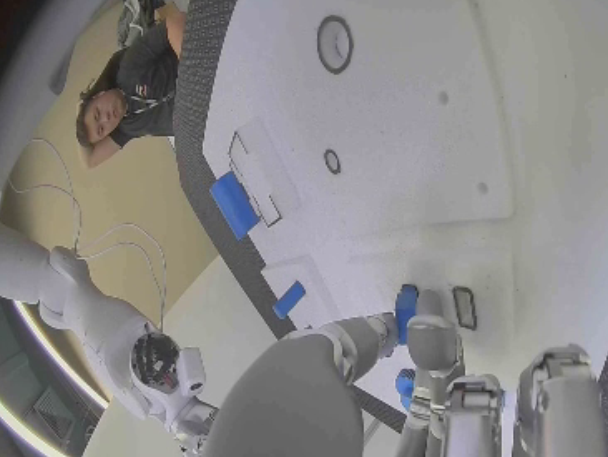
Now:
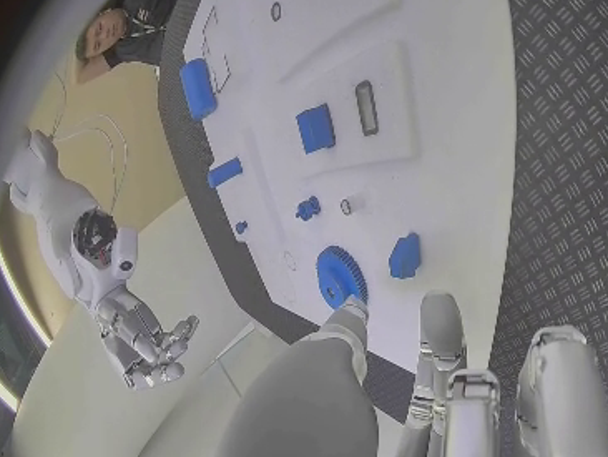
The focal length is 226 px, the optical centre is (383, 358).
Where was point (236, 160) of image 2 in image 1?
[298, 284]
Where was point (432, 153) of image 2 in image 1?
[529, 352]
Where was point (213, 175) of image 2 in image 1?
[280, 305]
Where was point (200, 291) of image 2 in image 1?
[247, 339]
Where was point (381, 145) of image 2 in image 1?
[479, 337]
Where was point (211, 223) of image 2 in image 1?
[262, 300]
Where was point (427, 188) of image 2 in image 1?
[519, 370]
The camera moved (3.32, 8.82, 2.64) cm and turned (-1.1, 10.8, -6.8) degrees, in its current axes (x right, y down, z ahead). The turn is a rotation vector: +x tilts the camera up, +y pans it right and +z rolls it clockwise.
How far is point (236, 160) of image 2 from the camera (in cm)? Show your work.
In image 1: (298, 284)
Lens distortion: too large to triangulate
Depth by eye ≈ 17.4 cm
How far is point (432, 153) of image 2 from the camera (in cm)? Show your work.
In image 1: (529, 352)
Lens distortion: too large to triangulate
Depth by eye ≈ 9.8 cm
